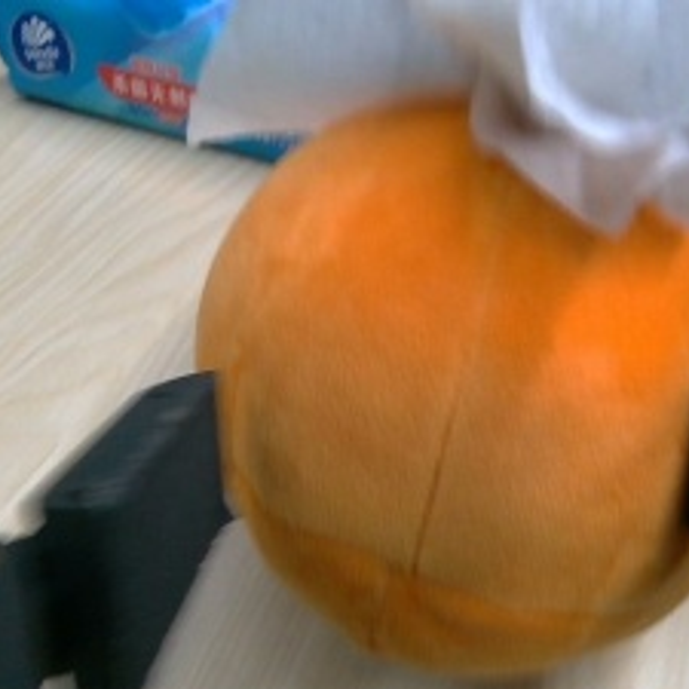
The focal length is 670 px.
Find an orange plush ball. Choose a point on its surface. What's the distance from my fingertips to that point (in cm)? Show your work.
Where the fingertips would meet: at (454, 411), depth ~ 11.4 cm
Orange plush ball: at (463, 347), depth ~ 9.5 cm
Forward = object depth - fingertip depth = 9.5 - 11.4 = -1.9 cm
Right of the fingertips ~ 0.0 cm
Down from the fingertips ~ -1.0 cm
Distance = sqrt(forward**2 + right**2 + down**2) = sqrt((-1.9)**2 + 0.0**2 + (-1.0)**2) = 2.1 cm
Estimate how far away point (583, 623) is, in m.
0.101
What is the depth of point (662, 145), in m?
0.081
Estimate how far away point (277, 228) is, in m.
0.098
